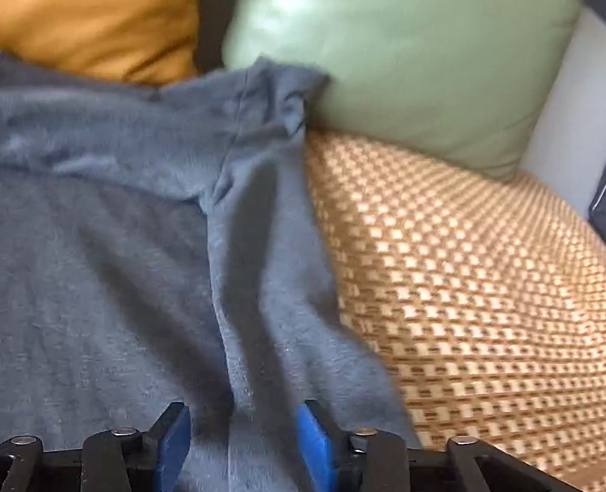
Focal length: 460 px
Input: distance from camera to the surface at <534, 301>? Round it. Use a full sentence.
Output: The depth of the surface at <534, 301> is 35 cm.
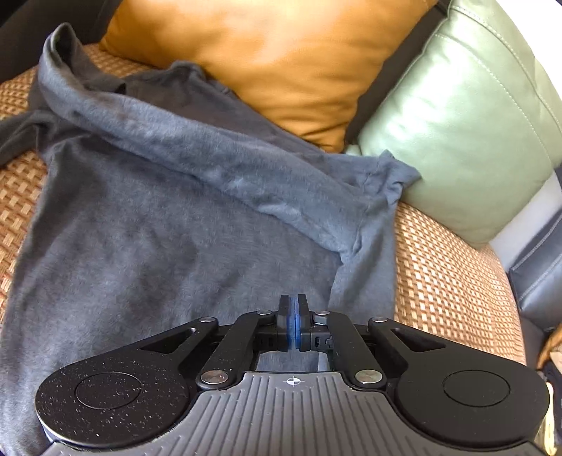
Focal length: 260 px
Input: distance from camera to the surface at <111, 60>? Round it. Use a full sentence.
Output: The depth of the surface at <111, 60> is 24 cm.
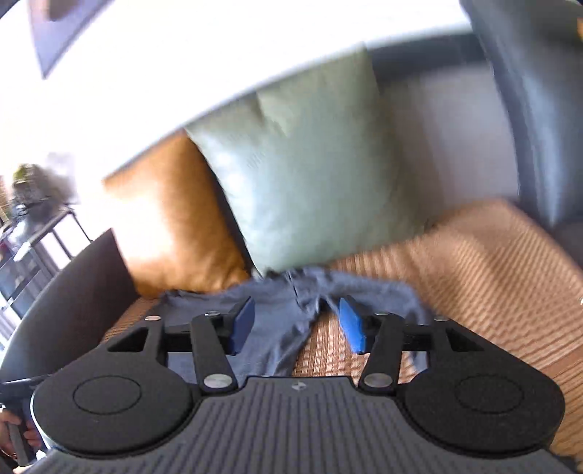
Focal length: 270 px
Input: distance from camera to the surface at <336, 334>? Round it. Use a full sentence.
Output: The depth of the surface at <336, 334> is 42 cm.
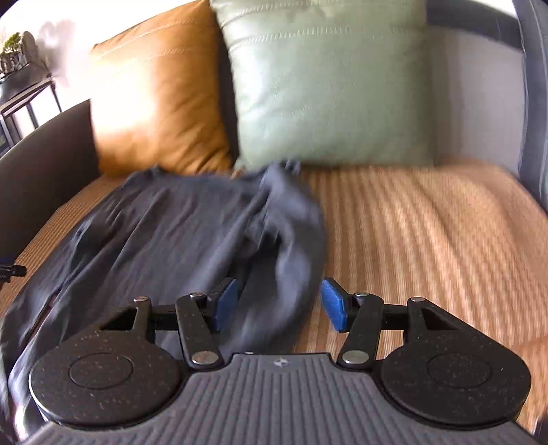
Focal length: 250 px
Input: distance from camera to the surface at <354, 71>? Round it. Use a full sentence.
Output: The depth of the surface at <354, 71> is 35 cm.
